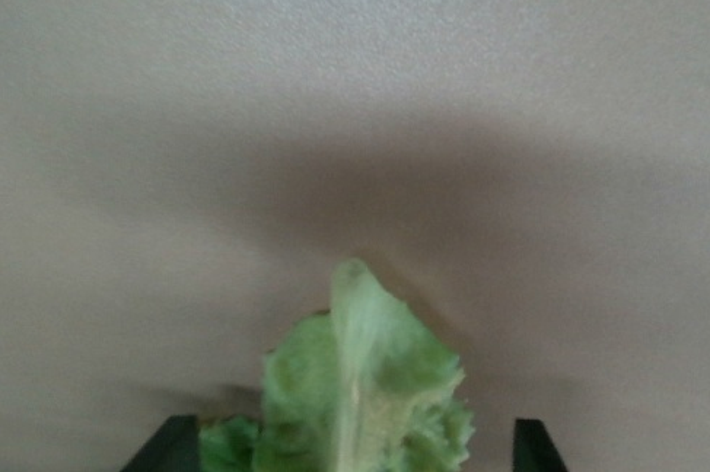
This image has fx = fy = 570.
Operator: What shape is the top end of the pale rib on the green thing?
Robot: Rounded
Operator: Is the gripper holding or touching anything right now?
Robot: There is something leafy and green between the gripper's fingers, but I can't tell whether they are touching it.
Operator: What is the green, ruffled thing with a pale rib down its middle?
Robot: A lettuce leaf
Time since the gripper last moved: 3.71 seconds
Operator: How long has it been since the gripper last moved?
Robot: It has been 3.71 seconds since the gripper last moved.
